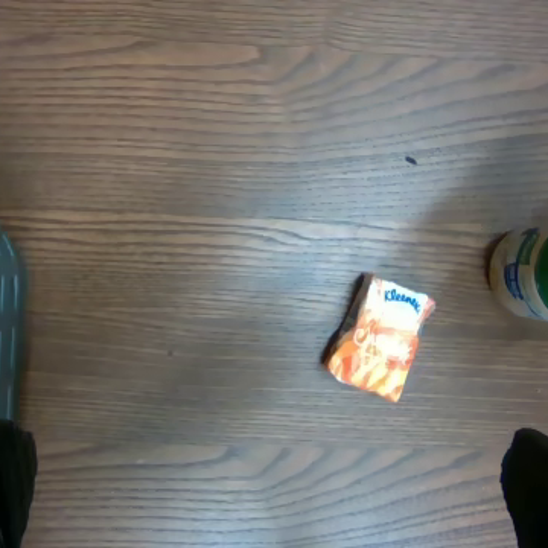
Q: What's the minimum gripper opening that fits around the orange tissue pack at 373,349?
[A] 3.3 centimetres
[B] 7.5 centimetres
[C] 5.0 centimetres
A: [C] 5.0 centimetres
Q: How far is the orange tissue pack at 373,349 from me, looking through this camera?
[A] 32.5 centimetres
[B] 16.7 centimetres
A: [A] 32.5 centimetres
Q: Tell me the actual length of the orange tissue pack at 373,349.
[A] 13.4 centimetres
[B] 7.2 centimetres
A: [B] 7.2 centimetres
